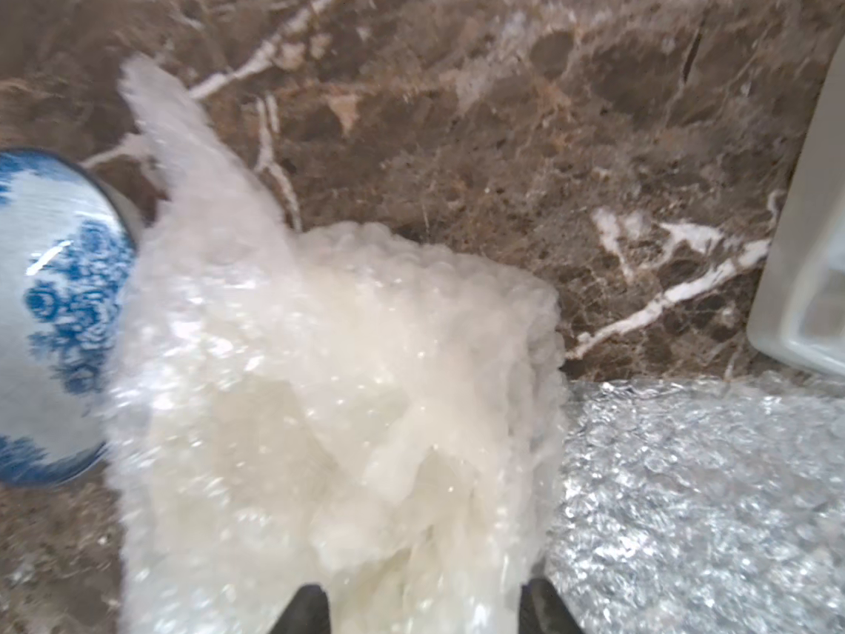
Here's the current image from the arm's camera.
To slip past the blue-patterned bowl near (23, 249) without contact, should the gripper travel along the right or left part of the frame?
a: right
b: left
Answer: a
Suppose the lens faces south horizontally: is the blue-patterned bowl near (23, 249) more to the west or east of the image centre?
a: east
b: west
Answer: a
